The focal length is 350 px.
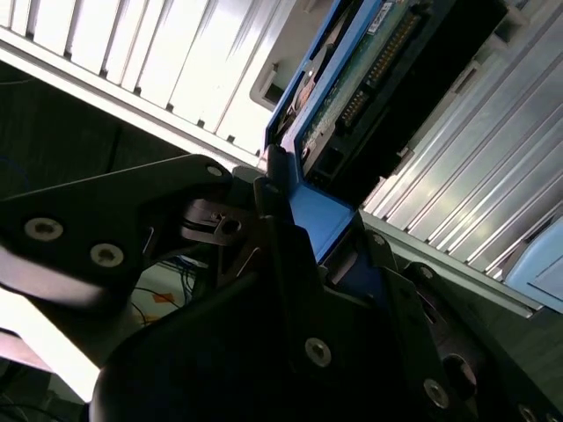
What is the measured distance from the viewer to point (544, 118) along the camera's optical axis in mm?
417

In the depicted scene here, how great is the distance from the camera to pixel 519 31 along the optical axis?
1.094 ft

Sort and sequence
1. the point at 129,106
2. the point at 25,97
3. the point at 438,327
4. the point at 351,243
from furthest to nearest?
the point at 25,97
the point at 129,106
the point at 351,243
the point at 438,327

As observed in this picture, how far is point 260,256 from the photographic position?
9.0 centimetres

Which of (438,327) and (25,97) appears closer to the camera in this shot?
(438,327)

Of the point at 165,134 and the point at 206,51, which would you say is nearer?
the point at 206,51

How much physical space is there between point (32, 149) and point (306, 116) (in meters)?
1.505

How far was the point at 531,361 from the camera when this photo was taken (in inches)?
75.60

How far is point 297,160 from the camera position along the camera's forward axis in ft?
0.484

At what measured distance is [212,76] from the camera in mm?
393

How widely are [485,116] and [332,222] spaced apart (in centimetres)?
37.7

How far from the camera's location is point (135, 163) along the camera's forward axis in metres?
1.334

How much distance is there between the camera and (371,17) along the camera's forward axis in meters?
0.139

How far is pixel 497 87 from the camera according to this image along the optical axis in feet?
1.307

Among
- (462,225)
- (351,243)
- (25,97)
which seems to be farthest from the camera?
(25,97)

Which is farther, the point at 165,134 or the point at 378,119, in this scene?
the point at 165,134

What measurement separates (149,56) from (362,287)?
376mm

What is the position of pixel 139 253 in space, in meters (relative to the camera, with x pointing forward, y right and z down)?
(0.072, -0.029, 0.009)

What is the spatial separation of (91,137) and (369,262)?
1.408m

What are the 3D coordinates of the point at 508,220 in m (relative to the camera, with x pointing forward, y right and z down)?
(0.489, 0.323, 0.016)

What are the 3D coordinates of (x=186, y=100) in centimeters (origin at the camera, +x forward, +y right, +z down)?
(40.7, -11.0, -12.7)

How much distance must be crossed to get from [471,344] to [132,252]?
9.7cm

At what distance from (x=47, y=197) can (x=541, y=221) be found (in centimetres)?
59.2
